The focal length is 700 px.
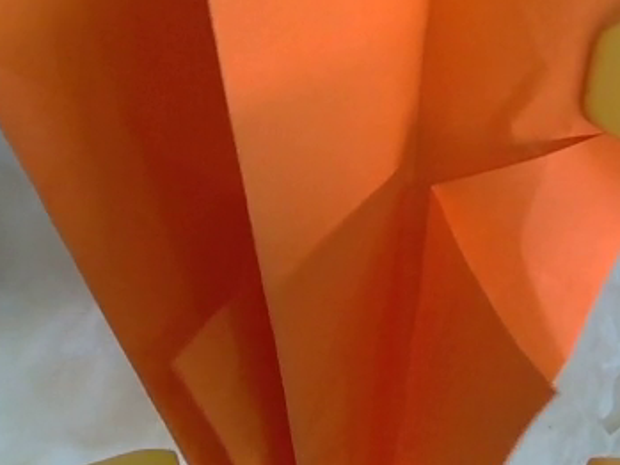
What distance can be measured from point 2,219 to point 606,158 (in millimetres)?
125

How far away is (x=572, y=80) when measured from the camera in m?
0.094

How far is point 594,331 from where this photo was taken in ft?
0.945

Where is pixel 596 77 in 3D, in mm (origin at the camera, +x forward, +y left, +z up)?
(92, -39, 21)

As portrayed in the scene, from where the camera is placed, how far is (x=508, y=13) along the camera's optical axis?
95 millimetres

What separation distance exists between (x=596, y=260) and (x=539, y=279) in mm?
11

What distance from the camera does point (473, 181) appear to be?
0.327 ft

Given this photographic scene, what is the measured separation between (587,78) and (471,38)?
17 millimetres

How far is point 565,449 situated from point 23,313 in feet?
0.700

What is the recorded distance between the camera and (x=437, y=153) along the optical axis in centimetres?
10.2

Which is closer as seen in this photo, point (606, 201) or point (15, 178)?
point (606, 201)

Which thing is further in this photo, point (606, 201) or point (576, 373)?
point (576, 373)

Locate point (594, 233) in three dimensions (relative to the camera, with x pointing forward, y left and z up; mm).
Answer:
(104, -44, 0)

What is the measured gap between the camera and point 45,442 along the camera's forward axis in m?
0.162

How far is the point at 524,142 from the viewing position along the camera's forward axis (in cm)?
9.8

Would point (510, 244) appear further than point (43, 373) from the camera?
No

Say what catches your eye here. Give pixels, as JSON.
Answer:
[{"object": "paper", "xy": [336, 157]}]

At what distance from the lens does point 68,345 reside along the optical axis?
0.543ft
